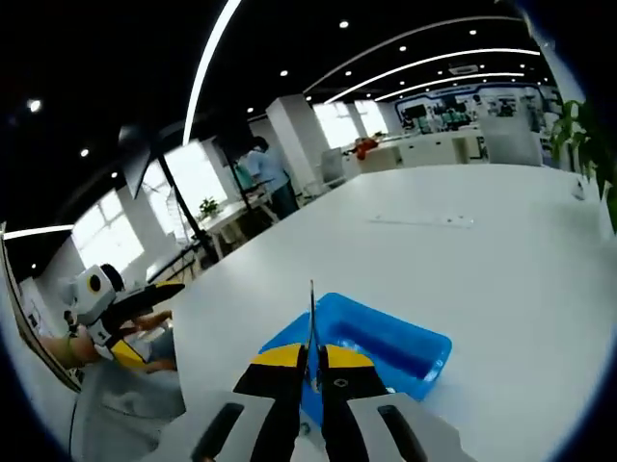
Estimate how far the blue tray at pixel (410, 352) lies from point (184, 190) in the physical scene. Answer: 13.9 feet
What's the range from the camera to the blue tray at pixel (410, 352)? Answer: 0.6 feet
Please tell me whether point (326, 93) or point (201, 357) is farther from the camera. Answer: Point (326, 93)
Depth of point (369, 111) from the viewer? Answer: 17.1 feet
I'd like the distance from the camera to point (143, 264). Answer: 9.6 feet
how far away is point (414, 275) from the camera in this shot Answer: 1.0 feet
